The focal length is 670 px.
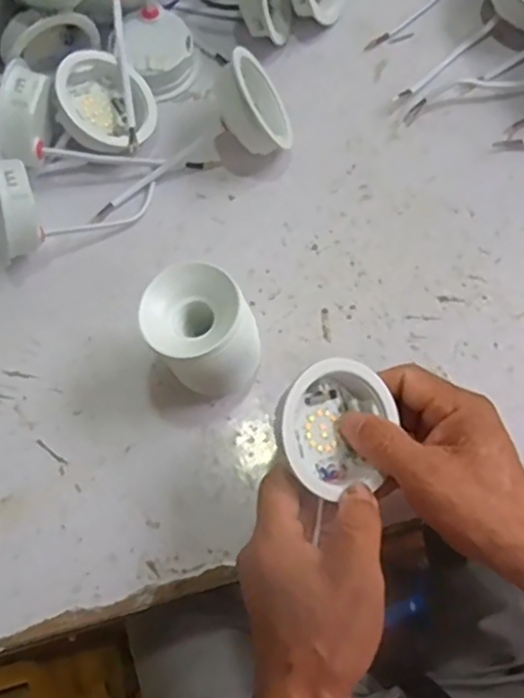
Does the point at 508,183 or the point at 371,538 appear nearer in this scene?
the point at 371,538

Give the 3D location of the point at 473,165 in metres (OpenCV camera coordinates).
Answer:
(0.149, -0.129, 0.495)

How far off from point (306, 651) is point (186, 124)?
1.226 ft

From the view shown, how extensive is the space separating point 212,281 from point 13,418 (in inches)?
6.58

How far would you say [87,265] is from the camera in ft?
1.522

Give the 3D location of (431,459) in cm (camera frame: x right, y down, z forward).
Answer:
(8.4, 5.6, 33.8)

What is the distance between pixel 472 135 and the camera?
0.504 m

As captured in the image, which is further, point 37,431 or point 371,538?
point 37,431

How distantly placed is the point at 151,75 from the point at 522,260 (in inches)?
11.50

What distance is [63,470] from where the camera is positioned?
0.419m

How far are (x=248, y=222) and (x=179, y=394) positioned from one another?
132 millimetres

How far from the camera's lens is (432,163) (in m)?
0.494

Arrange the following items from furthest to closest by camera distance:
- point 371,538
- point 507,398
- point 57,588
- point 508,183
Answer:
point 508,183 > point 507,398 > point 57,588 > point 371,538

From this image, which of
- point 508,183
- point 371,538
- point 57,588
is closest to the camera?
point 371,538

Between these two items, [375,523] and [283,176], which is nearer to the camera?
[375,523]

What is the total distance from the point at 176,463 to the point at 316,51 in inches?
12.97

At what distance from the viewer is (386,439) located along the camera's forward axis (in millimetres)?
347

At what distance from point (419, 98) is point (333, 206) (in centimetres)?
10.5

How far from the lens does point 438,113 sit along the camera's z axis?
509mm

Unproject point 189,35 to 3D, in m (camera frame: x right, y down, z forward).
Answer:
(-0.054, -0.231, 0.514)

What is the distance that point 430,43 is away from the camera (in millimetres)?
532

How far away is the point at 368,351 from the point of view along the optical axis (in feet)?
1.472

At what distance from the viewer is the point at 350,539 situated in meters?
0.313
